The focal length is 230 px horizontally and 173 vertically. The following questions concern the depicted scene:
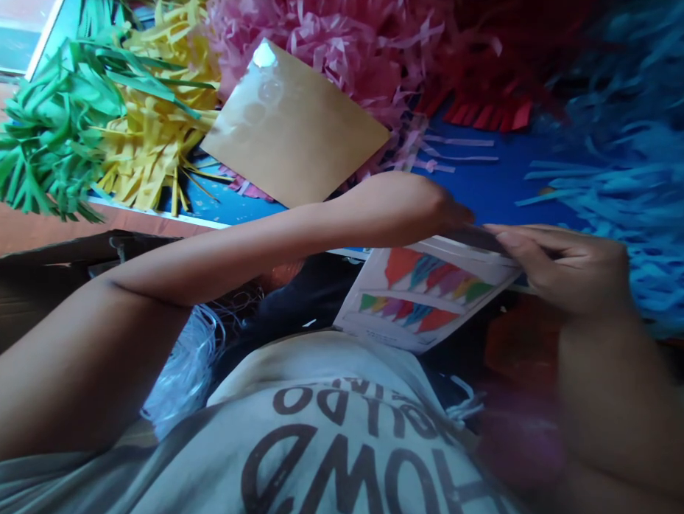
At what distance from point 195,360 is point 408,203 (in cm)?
49.3

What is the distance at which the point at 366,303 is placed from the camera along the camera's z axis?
0.997 ft

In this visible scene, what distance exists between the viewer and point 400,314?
297mm

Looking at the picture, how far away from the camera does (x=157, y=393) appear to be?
371 millimetres

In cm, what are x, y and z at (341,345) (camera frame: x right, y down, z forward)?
(0.0, 17.0, 33.4)

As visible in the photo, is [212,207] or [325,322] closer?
[212,207]

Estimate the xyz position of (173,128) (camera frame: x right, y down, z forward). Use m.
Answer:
(-0.223, -0.225, 0.307)

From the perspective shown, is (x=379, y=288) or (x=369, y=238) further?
(x=379, y=288)

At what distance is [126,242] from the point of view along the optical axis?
41.2 centimetres

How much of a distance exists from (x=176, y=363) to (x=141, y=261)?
0.330 metres

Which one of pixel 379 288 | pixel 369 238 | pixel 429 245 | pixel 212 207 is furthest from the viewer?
pixel 212 207

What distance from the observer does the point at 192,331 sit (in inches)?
16.19

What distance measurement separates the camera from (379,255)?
25.8cm

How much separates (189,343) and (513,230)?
527mm

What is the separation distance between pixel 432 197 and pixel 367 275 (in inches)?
5.72

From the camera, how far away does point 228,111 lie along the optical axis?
28.4 cm

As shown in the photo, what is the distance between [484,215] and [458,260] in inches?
4.45

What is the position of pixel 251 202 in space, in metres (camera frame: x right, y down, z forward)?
(-0.121, -0.096, 0.309)

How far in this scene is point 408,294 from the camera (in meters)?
0.272

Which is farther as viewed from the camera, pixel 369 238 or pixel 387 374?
pixel 387 374

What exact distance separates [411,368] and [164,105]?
575mm

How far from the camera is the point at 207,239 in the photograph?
19.4 cm

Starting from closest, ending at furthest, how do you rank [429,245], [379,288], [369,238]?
[369,238] → [429,245] → [379,288]
